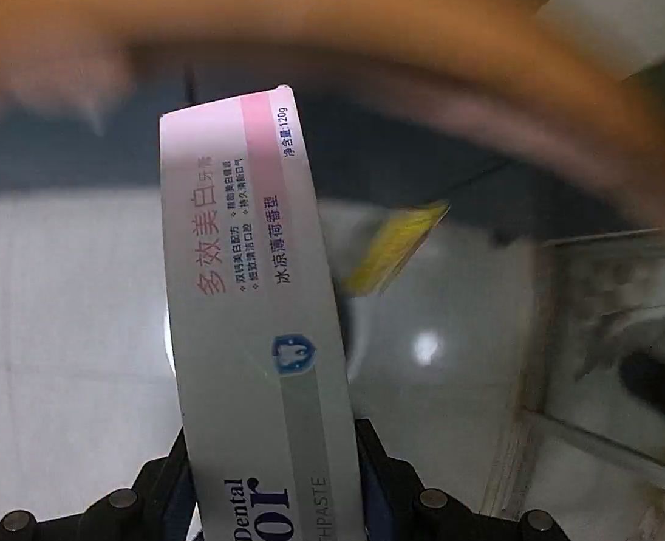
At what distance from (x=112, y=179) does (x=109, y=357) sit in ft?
1.126

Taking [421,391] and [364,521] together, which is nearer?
[364,521]

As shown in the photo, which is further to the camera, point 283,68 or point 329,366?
point 283,68

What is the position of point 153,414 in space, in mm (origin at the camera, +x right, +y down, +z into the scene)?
(-347, 275, 628)

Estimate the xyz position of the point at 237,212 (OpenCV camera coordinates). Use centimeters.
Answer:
(-2.5, -1.6, 9.7)

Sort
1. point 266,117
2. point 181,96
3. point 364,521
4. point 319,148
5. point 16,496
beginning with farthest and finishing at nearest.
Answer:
point 16,496
point 319,148
point 181,96
point 266,117
point 364,521

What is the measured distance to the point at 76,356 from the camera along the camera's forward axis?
59.5 cm

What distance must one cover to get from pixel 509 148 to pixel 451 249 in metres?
0.593

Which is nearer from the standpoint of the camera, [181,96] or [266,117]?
[266,117]

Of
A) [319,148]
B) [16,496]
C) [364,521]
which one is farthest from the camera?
[16,496]

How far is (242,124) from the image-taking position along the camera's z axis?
0.335 feet

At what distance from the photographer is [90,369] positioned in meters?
0.601

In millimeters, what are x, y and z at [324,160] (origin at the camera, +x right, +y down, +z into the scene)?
(-7, -139, 460)

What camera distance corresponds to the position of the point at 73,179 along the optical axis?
49.7 centimetres

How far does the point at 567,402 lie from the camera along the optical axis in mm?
731

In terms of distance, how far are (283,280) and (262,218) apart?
18 mm

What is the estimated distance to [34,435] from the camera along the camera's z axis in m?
0.547

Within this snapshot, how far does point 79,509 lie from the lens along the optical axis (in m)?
0.556

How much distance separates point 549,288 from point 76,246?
109.0cm

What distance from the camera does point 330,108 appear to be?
31.1 centimetres

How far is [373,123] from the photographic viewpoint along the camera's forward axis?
1.099 ft

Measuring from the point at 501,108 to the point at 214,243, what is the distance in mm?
186

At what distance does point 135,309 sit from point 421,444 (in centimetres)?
68.5
